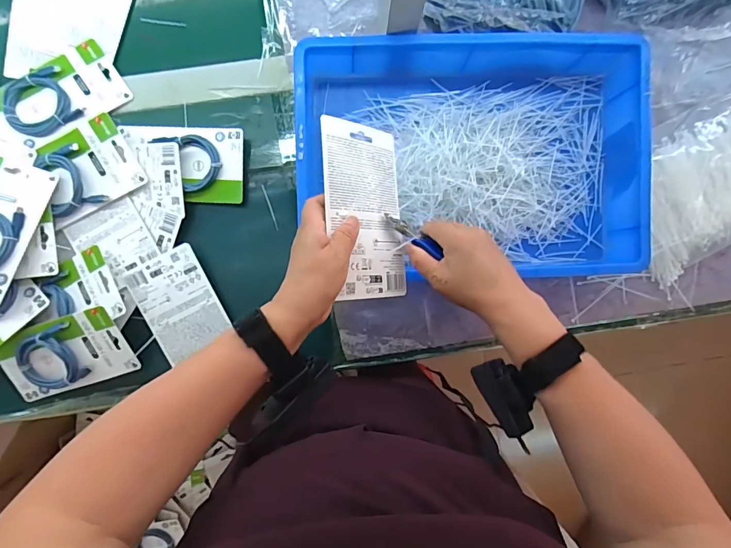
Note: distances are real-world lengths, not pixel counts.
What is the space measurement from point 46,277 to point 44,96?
0.240 meters

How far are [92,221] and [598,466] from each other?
0.637 metres

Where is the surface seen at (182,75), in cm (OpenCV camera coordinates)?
(-25.5, -27.7, 57.3)

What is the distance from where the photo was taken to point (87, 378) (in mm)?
549

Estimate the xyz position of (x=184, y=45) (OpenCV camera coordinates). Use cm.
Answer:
(-25.1, -31.8, 57.0)

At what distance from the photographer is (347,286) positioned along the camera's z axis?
403 millimetres

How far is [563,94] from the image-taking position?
1.834 feet

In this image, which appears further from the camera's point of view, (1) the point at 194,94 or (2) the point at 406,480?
(1) the point at 194,94

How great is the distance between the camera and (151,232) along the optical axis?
555 millimetres

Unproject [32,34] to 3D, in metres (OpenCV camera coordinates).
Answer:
(-0.453, -0.326, 0.558)

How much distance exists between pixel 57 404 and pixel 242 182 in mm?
410

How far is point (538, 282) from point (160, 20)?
637mm

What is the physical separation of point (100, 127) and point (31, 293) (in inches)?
9.19

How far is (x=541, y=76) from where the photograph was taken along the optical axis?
21.93 inches

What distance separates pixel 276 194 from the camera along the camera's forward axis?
573 millimetres

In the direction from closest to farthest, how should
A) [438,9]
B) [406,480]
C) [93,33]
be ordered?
[406,480], [438,9], [93,33]

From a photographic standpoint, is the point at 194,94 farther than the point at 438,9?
Yes

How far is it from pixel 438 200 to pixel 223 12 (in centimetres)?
40.1

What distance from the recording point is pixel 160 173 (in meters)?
0.547

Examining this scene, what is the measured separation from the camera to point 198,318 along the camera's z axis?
0.561m

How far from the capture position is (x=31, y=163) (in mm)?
530

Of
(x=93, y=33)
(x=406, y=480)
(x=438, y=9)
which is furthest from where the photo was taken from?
(x=93, y=33)
